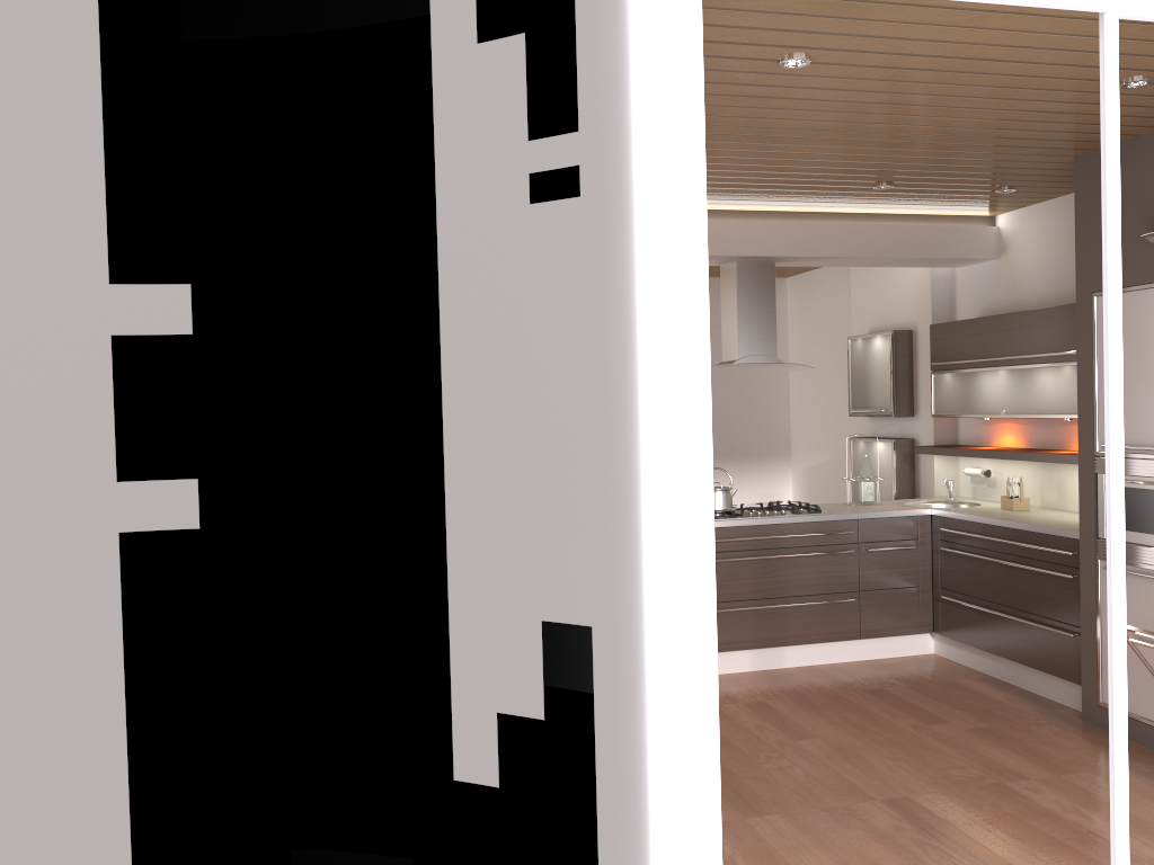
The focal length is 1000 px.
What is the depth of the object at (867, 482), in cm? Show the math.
Opposite edges: (865, 455), (868, 502)
True span ≈ 30.3 cm
Span in pixels = sqrt((868 - 865)^2 + (502 - 455)^2) = 47 px
Distance = focal length * true span / span in pixels = 1000 * 30.3 / 47 = 644.7 cm
